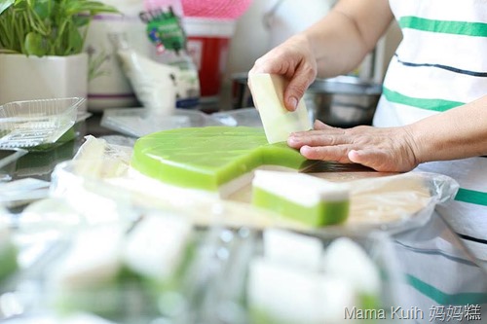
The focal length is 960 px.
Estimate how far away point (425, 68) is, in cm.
135.1
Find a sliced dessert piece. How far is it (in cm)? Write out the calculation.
Pixel: (301, 197)
Edges: (252, 185), (349, 208)
Size in pixels = sqrt((349 - 252)^2 + (208 - 185)^2) = 100 px
Physical size ≈ 9.9 cm
Depth = focal length * physical size / size in pixels = 960 * 9.9 / 100 = 95.0 cm
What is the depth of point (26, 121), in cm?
127.9
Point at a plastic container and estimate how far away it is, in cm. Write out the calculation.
Pixel: (208, 50)
Edges: (207, 18), (211, 96)
Size in pixels = sqrt((211 - 207)^2 + (96 - 18)^2) = 78 px
Physical size ≈ 15.5 cm
Depth = focal length * physical size / size in pixels = 960 * 15.5 / 78 = 190.8 cm
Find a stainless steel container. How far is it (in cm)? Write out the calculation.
Pixel: (327, 98)
Edges: (232, 90), (376, 104)
Size in pixels = sqrt((376 - 232)^2 + (104 - 90)^2) = 145 px
Physical size ≈ 26.1 cm
Depth = focal length * physical size / size in pixels = 960 * 26.1 / 145 = 172.8 cm
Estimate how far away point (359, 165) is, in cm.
119.6
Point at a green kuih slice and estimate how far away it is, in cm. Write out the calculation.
Pixel: (210, 156)
Edges: (132, 158), (312, 162)
Size in pixels = sqrt((312 - 132)^2 + (162 - 158)^2) = 180 px
Physical size ≈ 20.8 cm
Depth = focal length * physical size / size in pixels = 960 * 20.8 / 180 = 110.9 cm
